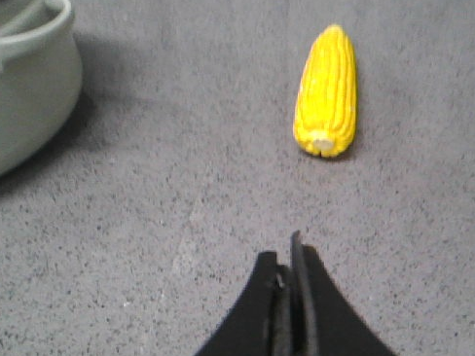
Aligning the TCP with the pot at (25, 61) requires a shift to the left.
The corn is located 27 centimeters from the end effector's fingertips.
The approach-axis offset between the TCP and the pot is 24 centimeters.
